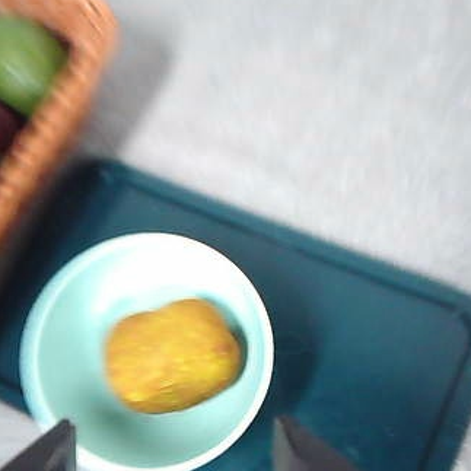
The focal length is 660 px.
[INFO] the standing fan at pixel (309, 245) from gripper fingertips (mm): no standing fan in view
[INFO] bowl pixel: (70, 387)
